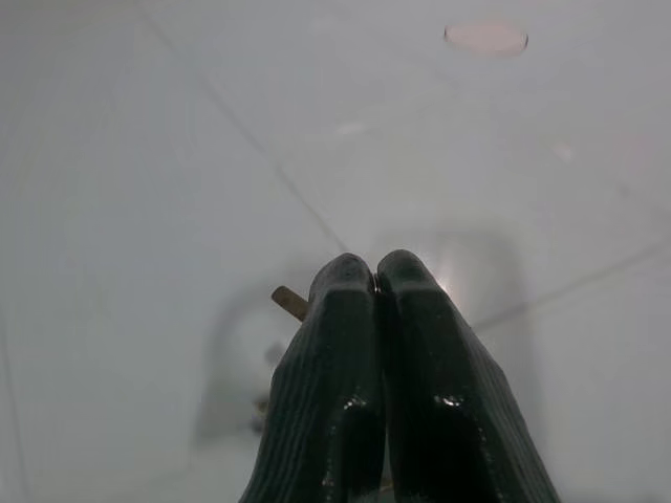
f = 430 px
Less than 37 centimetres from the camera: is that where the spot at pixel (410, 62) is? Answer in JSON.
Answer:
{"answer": true}
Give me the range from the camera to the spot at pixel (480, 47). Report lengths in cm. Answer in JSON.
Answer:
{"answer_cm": 21.7}
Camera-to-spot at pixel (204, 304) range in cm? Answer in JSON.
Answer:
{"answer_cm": 13.7}
